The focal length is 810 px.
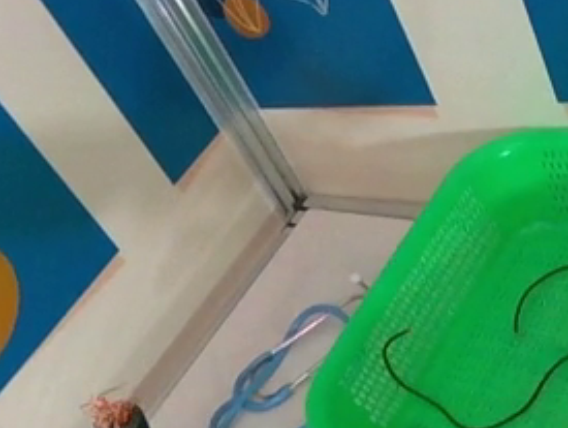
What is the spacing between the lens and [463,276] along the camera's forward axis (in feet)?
2.63

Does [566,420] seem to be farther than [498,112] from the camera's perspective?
No

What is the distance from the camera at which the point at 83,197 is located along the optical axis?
35.00 inches

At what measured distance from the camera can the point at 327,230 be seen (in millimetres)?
1000

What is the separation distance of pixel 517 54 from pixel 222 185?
1.356 ft

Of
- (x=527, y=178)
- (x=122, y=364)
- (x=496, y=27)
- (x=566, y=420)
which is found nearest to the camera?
(x=566, y=420)

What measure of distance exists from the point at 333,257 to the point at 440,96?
0.23 meters

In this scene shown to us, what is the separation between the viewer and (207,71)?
3.222 feet

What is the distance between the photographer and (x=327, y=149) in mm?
1013

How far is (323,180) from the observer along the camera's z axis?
1063 millimetres

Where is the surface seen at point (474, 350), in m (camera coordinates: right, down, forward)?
(0.170, 0.125, 0.766)

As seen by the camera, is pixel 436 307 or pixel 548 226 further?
pixel 548 226

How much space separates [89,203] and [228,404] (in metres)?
0.27

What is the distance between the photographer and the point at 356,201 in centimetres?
102.9

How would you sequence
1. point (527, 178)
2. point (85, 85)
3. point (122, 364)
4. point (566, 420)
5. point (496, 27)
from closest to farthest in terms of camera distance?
point (566, 420) < point (496, 27) < point (527, 178) < point (85, 85) < point (122, 364)

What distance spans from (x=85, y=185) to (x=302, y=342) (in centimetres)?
29.4

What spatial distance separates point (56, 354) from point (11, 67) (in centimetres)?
31.8

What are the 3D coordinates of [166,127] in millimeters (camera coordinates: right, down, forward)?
(-142, -103, 967)

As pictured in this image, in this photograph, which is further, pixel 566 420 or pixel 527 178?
pixel 527 178

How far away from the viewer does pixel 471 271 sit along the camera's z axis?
2.658 feet

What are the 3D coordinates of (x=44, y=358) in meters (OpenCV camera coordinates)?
(-0.266, 0.161, 0.869)

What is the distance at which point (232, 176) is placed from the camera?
1051 millimetres

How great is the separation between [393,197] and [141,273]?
31.6 centimetres
